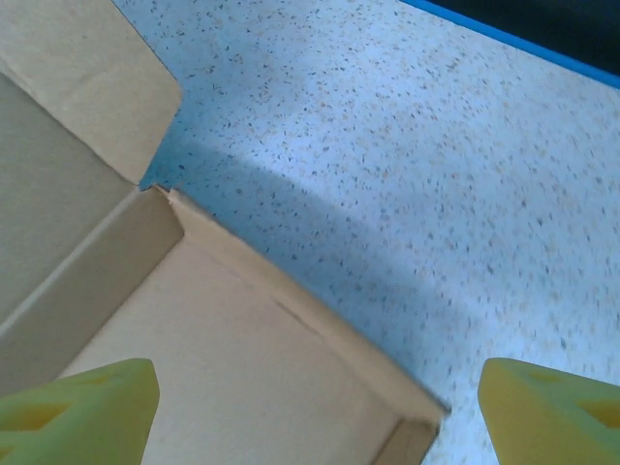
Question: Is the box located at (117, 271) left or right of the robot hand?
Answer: left

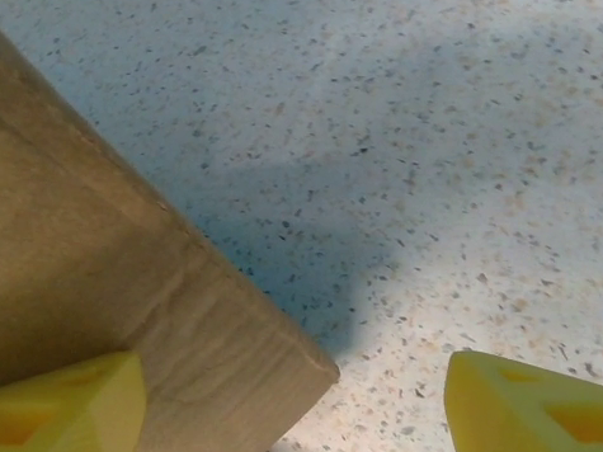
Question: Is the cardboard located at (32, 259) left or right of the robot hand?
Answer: left

